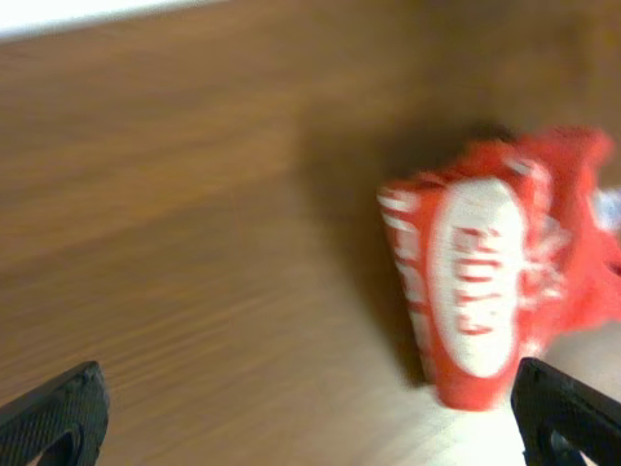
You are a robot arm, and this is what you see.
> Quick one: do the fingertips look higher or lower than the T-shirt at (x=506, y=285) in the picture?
The fingertips are lower in the picture.
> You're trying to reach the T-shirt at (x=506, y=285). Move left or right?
Right, I think.
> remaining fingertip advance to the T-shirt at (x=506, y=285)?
Roughly 173 millimetres.
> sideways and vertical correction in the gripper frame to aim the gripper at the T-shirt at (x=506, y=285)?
It's 134 millimetres to the right and 87 millimetres down.
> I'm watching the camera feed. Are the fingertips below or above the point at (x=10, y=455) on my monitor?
In the photo, the fingertips are above the point at (x=10, y=455).
